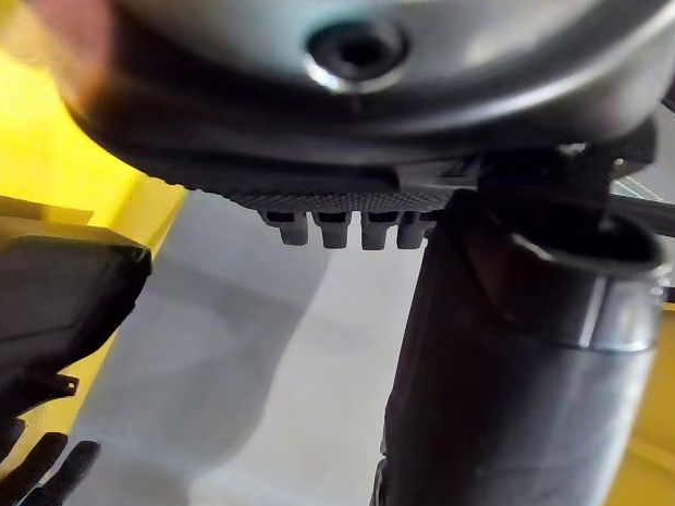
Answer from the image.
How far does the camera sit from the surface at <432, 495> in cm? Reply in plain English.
Around 5.7 cm.
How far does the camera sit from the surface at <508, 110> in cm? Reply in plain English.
Around 4.3 cm.
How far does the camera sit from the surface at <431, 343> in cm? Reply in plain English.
Around 5.9 cm.
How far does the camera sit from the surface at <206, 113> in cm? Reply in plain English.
Around 4.8 cm.
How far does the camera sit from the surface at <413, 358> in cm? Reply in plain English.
Around 6.4 cm.
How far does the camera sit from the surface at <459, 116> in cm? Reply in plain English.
Around 4.5 cm.
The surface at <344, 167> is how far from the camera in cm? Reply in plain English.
About 5.4 cm.
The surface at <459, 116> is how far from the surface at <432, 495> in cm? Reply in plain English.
That's roughly 6.5 cm.
